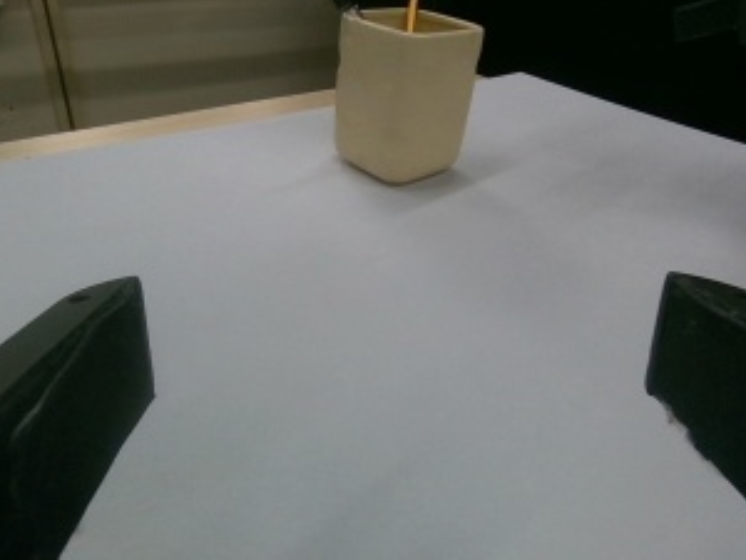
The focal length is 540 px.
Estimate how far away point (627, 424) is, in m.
0.23
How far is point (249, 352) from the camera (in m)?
0.25
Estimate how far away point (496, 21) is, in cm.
124.1
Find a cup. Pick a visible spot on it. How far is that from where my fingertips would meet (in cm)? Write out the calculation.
Where the fingertips would meet: at (392, 297), depth ≈ 11.4 cm
Cup: at (409, 90), depth ≈ 36.3 cm
Ahead = object depth − fingertip depth = 36.3 − 11.4 = 24.9 cm
Right of the fingertips ≈ 3.2 cm
Down from the fingertips ≈ -12.2 cm
Straight-line distance = √(ahead² + right² + down²) = √(24.9² + 3.2² + (-12.2)²) = 27.9 cm
